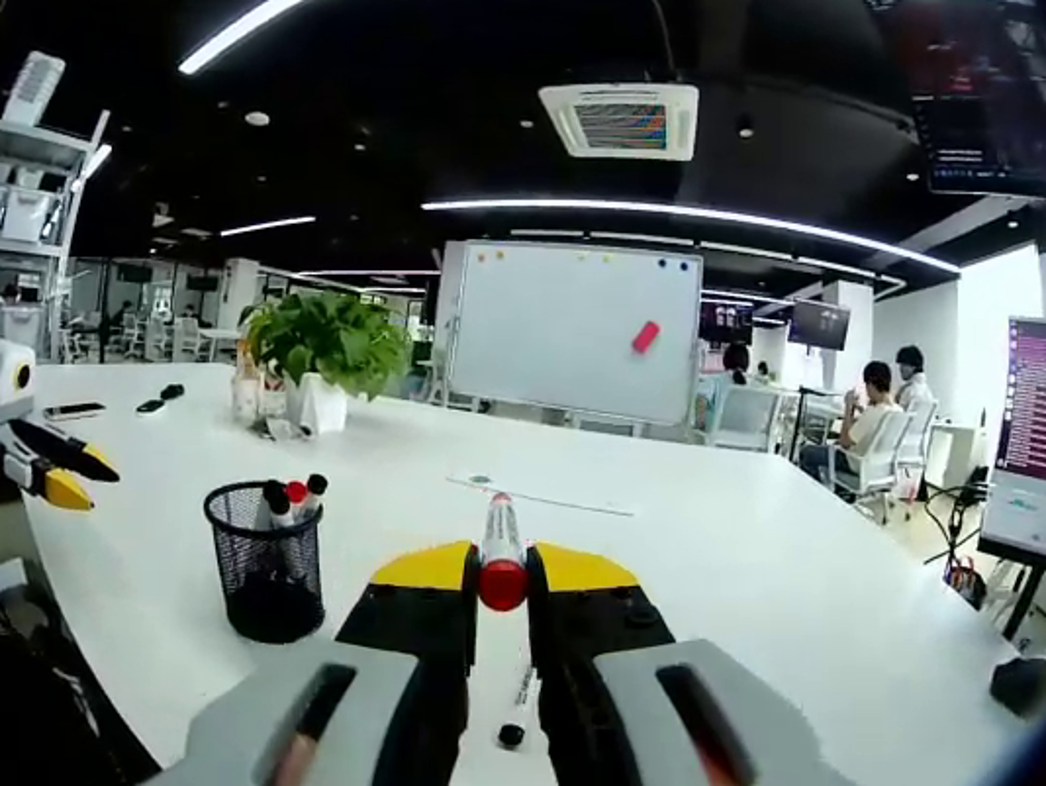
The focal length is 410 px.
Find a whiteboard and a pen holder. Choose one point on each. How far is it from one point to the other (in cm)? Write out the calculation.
Whiteboard: at (549, 320), depth ≈ 146.9 cm
Pen holder: at (267, 565), depth ≈ 21.4 cm
Gap across the image ≈ 45.3 cm
Depth gap = 146.9 - 21.4 = 125.5 cm
Distance = √(gap across the image² + depth gap²) = √(45.3² + 125.5²) = 133.4 cm
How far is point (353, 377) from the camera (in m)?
0.801
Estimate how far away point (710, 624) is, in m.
0.273
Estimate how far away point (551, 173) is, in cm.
354.7
